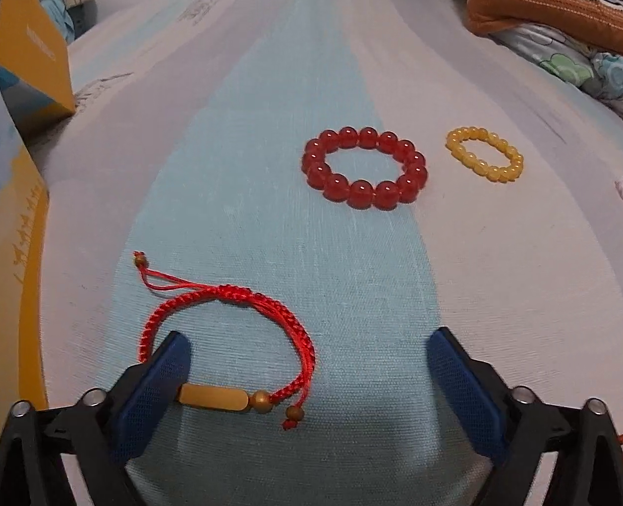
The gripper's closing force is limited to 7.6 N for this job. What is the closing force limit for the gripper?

7.6 N

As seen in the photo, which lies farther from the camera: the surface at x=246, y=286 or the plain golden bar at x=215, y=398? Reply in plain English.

That's the surface at x=246, y=286.

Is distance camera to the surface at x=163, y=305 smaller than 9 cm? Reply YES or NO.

NO

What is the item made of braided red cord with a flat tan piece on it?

A cord bracelet

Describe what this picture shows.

A gripper with two blue-padded fingers is over a pale striped cloth with a red cord bracelet, a red beaded bracelet and a small ring of yellow beads on it.

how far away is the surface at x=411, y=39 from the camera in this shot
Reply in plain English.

That's 41.9 cm.

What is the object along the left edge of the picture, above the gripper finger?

It is a yellow-orange box with some blue on it.

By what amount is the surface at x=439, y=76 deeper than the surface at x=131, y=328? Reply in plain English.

About 18.9 cm further away.

